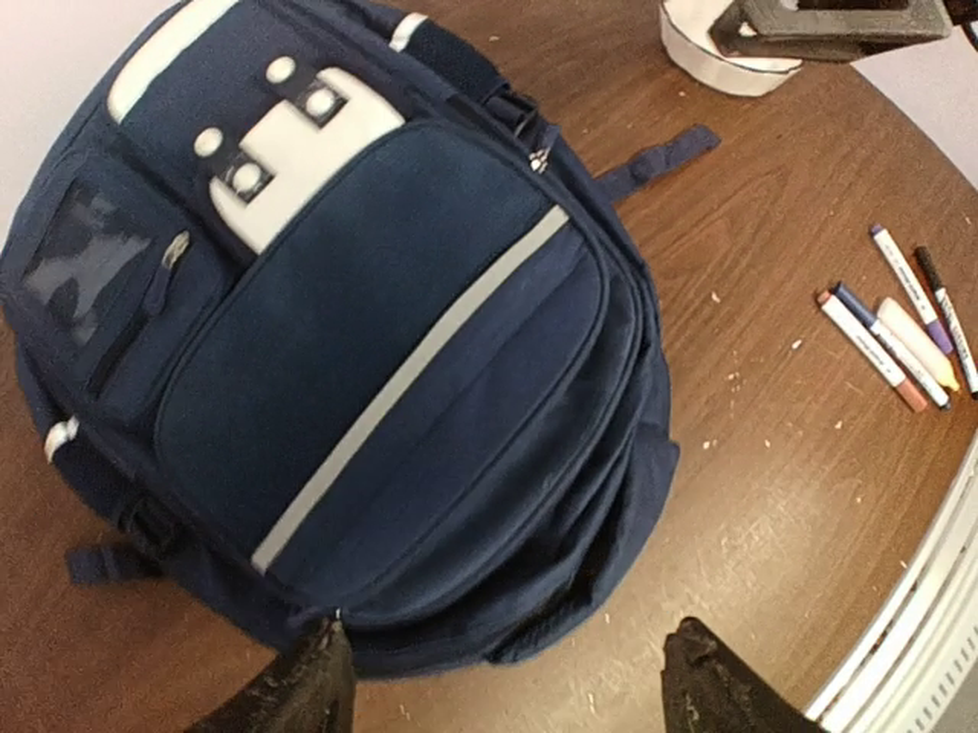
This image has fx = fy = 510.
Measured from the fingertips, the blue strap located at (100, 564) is 33.4 centimeters away.
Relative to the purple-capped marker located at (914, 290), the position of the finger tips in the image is lower.
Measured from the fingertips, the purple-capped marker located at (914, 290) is 43.1 centimeters away.
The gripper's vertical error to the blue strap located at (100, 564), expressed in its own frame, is 13.7 centimeters down.
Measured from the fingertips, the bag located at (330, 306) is 19.4 centimeters away.
